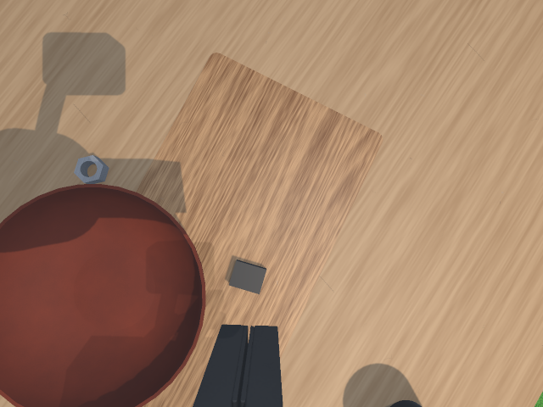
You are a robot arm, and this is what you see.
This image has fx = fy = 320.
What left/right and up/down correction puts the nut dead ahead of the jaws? Slide 7.5 inches to the left and 1.2 inches up.
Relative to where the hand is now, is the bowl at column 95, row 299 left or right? The bowl? left.
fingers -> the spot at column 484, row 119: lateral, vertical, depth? 9.5 inches to the right, 3.0 inches up and 10.8 inches forward, gripper frame.
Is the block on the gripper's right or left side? Left!
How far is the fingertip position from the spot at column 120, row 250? It's 9.7 inches.
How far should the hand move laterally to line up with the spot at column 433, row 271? 7.0 inches to the right or so.
